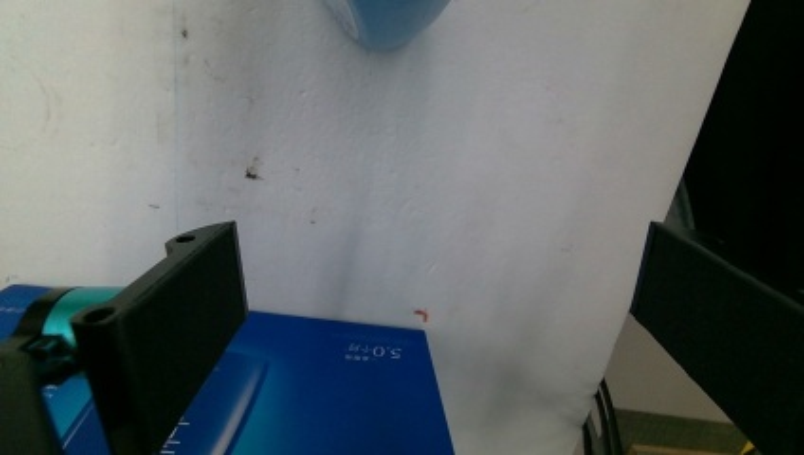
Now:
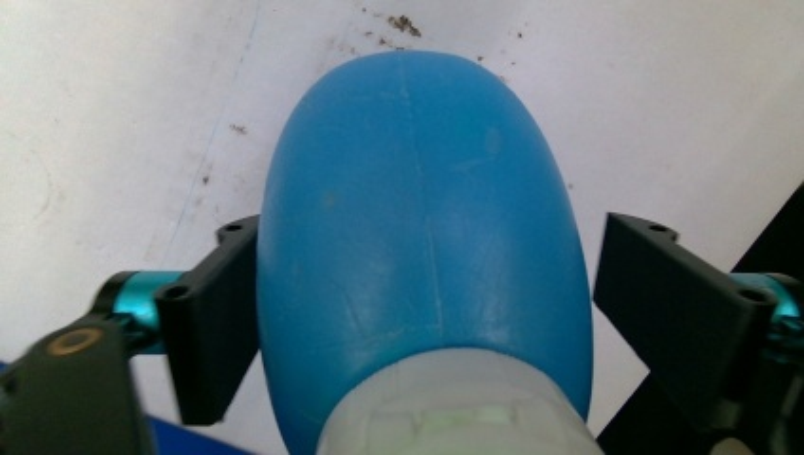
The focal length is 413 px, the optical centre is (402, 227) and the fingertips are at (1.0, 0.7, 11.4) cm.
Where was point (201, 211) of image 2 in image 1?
[193, 70]
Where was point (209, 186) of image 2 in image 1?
[190, 39]
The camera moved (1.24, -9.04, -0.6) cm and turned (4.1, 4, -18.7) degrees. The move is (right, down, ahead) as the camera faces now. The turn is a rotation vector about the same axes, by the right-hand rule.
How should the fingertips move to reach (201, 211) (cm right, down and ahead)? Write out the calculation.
In image 1: (193, 70)
Lens distortion: small
Without the rotation = (193, 70) rotated by (-4.1, -4, 18.7) degrees = (221, 35)
Disparity in y = 35 − 211 = -176 px
Pixels from centre = 35 − 227 = -192 px
Depth = (focal length × move down − pixels from centre × move ahead) / disparity = (413 × (-9.04) − (-192) × (-0.6)) / (-176) = (-3733.52 − 115.2) / (-176) = -3848.72 / (-176) = 21.9 cm
Right of the camera = (x − centre x) × depth / focal length = (201 − 402) × 21.9 / 413 = -10.7 cm
Down from the camera = (y − centre y) × depth / focal length = (211 − 227) × 21.9 / 413 = -0.8 cm
From the fingertips = (right, down, depth) − fingertips = (-10.7, -0.8, 21.9) − (1.0, 0.7, 11.4) = (-11.7, -1.5, 10.5) cm
Between the fingers? no
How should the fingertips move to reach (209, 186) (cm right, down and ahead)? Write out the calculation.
In image 1: (190, 39)
Lens distortion: small
Without the rotation = (190, 39) rotated by (-4.1, -4, 18.7) degrees = (229, 6)
Disparity in y = 6 − 186 = -180 px
Pixels from centre = 6 − 227 = -221 px
Depth = (focal length × move down − pixels from centre × move ahead) / disparity = (413 × (-9.04) − (-221) × (-0.6)) / (-180) = (-3733.52 − 132.6) / (-180) = -3866.12 / (-180) = 21.5 cm
Right of the camera = (x − centre x) × depth / focal length = (209 − 402) × 21.5 / 413 = -10.0 cm
Down from the camera = (y − centre y) × depth / focal length = (186 − 227) × 21.5 / 413 = -2.1 cm
From the fingertips = (right, down, depth) − fingertips = (-10.0, -2.1, 21.5) − (1.0, 0.7, 11.4) = (-11.0, -2.8, 10.1) cm
Between the fingers? no
